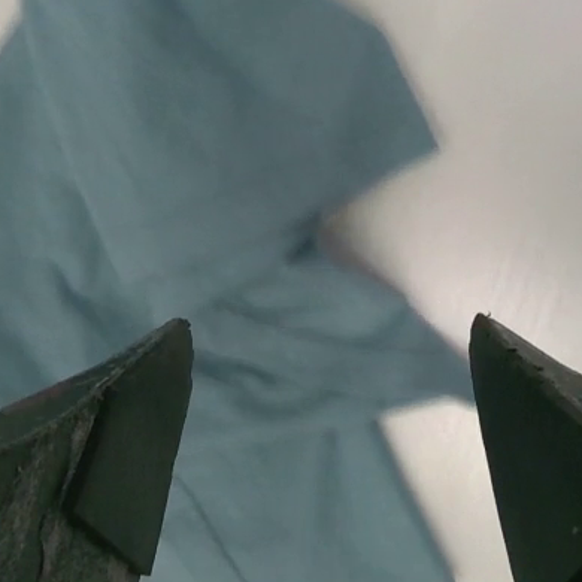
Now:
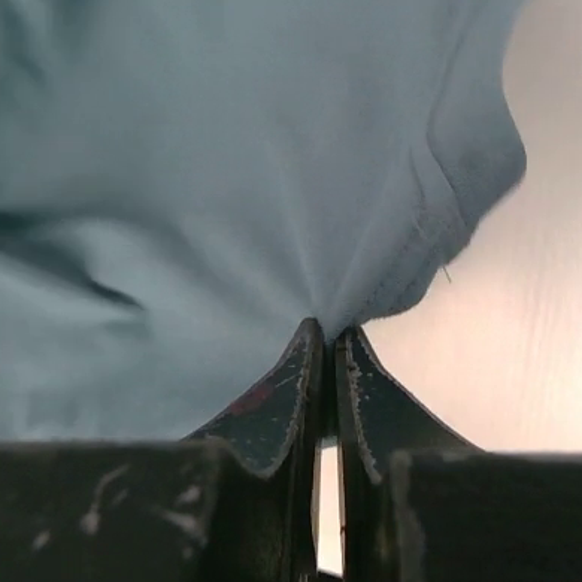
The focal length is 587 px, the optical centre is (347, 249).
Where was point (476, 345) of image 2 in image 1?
out of view
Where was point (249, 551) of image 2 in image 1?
on the gripper
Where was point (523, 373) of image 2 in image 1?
out of view
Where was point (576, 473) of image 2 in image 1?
on the gripper
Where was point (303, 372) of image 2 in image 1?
on the gripper
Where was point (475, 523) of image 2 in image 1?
on the gripper
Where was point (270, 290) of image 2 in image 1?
out of view
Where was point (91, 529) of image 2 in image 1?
on the gripper
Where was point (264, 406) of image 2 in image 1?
on the gripper
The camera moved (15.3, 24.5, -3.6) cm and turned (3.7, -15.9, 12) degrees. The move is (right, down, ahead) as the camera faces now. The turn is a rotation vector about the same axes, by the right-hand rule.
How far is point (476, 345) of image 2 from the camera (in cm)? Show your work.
Match in image 1: out of view, so can't triangulate
Depth ≈ 30.6 cm
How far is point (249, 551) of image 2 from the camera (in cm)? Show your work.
Match in image 1: it moves with the camera, so can't triangulate
Depth ≈ 3.9 cm
